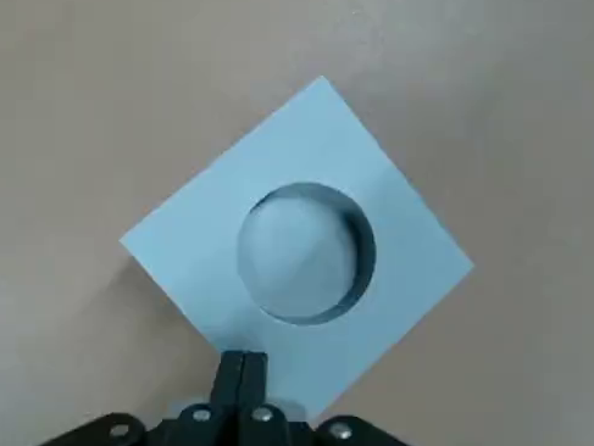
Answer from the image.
Along the camera's viewing axis, the spot at pixel 249,377 is 132 mm out.
Along the camera's viewing axis, the spot at pixel 289,334 is 162 mm out.
Along the camera's viewing axis, the spot at pixel 300,213 is 176 mm out.
Along the camera's viewing axis, the spot at pixel 287,60 is 246 mm out.
Along the camera's viewing axis, the spot at pixel 299,113 is 163 mm out.
Along the camera's viewing axis, the spot at pixel 527,166 is 271 mm out.
The distance between the lens and the spot at pixel 322,6 is 250 mm.
distance from the spot at pixel 322,6 to the spot at pixel 299,113 is roughly 117 mm
